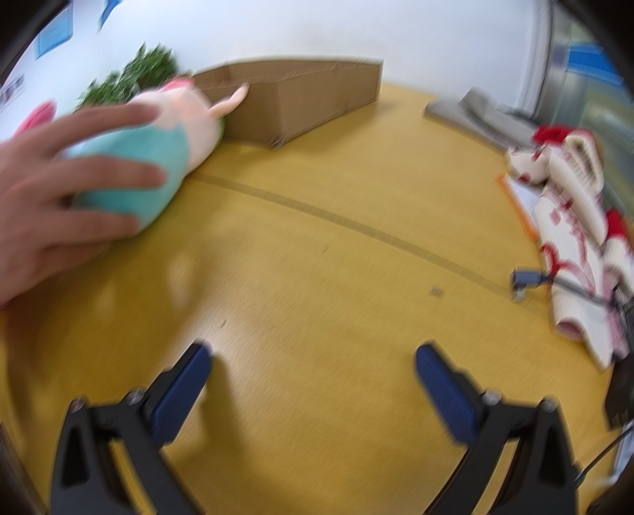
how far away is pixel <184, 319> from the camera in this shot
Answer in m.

0.131 meters

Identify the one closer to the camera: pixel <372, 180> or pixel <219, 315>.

Pixel <219, 315>

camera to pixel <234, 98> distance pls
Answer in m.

0.197 meters

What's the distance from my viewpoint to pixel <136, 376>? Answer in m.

0.107 meters

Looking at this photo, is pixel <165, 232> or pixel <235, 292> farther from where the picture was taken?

Pixel <165, 232>

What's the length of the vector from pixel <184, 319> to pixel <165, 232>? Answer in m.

0.090 meters

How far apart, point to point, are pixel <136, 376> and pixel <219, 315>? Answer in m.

0.068 meters

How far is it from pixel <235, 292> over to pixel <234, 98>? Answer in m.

0.205 meters

